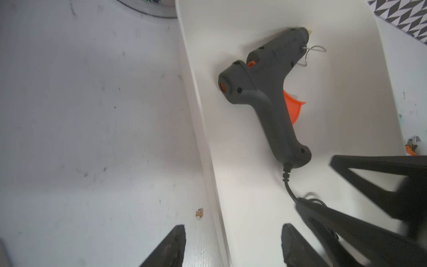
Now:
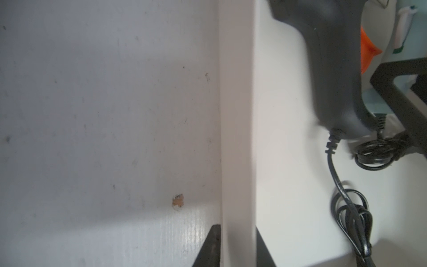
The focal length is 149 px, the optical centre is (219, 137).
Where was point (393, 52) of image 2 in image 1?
moved
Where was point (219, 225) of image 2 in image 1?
on the gripper
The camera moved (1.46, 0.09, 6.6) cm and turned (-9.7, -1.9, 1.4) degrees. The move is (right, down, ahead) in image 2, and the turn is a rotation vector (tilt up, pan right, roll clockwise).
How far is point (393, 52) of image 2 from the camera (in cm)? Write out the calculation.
Match in image 1: it moved, so can't triangulate
Depth by eye ≈ 11.8 cm
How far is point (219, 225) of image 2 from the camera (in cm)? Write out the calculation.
Match in image 1: it moves with the camera, so can't triangulate
Depth by eye ≈ 9.1 cm
